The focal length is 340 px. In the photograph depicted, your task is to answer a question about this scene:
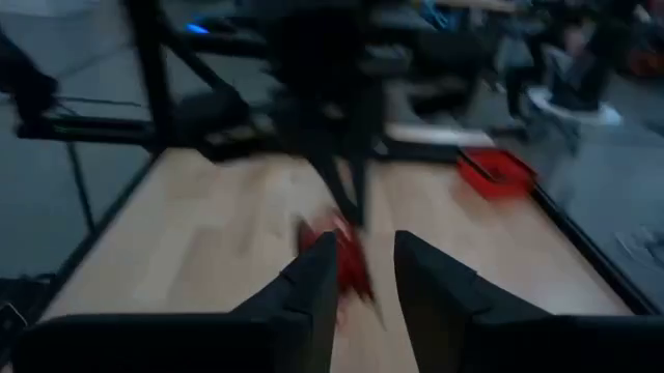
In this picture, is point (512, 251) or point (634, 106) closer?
point (512, 251)

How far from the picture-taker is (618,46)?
1.48 m

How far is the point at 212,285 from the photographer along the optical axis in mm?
415

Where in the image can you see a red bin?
(498, 170)

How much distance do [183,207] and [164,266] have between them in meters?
0.12

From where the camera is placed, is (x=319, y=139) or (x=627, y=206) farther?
(x=627, y=206)

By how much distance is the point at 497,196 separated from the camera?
2.102 ft

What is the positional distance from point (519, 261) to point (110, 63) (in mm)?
3999

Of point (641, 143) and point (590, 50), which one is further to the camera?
point (641, 143)

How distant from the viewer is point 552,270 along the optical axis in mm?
499

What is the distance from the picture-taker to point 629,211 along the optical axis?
85.59 inches

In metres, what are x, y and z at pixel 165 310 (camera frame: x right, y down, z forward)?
(-0.192, 0.138, 0.380)

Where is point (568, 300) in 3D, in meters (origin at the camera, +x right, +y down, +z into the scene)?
(0.316, 0.152, 0.453)

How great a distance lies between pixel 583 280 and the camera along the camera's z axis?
489 millimetres

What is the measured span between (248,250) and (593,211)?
244.1 cm

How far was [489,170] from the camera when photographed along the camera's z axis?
69.6 cm

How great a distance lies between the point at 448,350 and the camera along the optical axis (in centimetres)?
6.7

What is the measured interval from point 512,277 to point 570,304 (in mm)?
75
